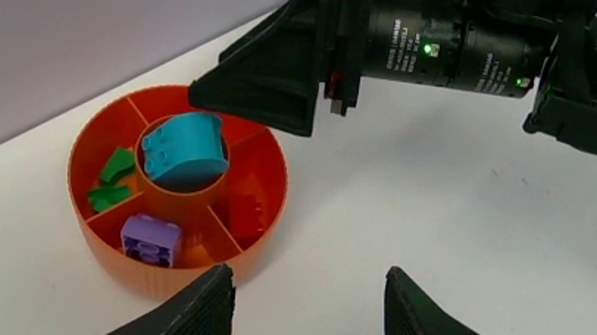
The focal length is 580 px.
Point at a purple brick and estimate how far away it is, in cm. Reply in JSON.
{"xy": [152, 240], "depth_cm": 34.3}
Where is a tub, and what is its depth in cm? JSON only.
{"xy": [155, 278], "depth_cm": 38.6}
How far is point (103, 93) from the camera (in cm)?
52.6
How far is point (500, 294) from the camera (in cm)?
55.0
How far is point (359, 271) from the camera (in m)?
0.52
